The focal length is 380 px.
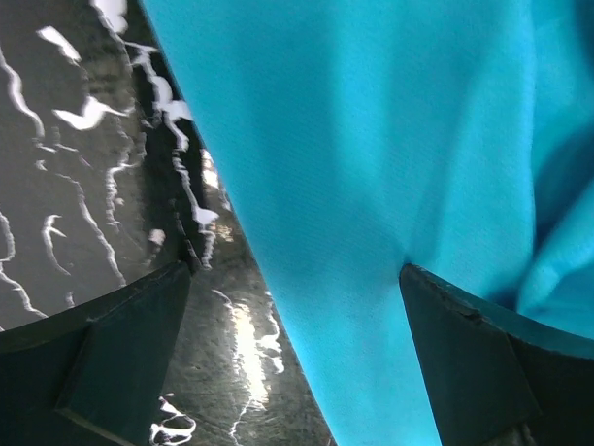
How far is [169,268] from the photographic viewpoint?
133 millimetres

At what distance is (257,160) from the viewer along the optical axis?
0.125 metres

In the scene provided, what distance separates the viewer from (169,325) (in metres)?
0.129

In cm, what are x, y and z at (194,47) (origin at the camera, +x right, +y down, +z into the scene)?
(-2.9, -5.0, 10.7)

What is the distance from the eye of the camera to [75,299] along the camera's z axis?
0.517 ft

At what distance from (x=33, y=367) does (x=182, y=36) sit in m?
0.088

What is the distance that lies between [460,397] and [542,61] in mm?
97

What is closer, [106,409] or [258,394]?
[106,409]

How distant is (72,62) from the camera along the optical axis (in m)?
0.112

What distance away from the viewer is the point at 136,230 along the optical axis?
0.142 meters

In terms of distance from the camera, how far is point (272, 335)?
0.562ft

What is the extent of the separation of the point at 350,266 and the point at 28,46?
12.5cm

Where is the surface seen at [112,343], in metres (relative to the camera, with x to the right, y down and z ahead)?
(-0.045, 0.029, 0.090)

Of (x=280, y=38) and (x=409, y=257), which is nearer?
(x=280, y=38)

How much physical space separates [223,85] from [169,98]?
0.062 feet

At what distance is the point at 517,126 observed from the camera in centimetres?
11.3

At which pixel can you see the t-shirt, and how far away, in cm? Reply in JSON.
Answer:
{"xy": [374, 134], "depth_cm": 12.0}

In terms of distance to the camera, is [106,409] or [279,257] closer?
[106,409]
